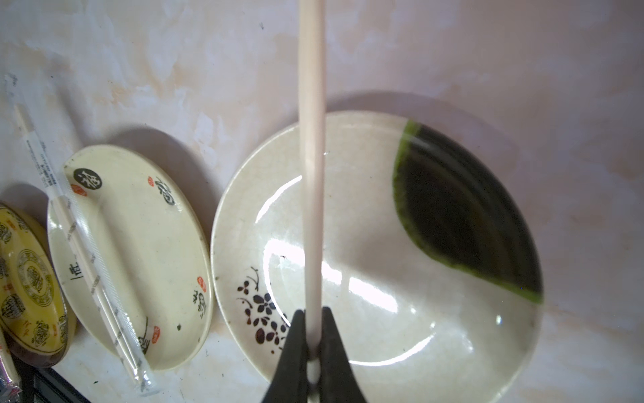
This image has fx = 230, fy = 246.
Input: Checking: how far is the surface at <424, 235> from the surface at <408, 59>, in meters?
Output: Just about 0.076 meters.
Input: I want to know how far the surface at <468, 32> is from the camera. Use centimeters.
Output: That's 9.5 centimeters.
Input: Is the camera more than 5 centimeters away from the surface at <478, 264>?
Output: yep
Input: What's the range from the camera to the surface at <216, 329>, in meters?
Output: Somewhere near 0.165 meters.
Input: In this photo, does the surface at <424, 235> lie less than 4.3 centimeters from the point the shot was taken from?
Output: nope
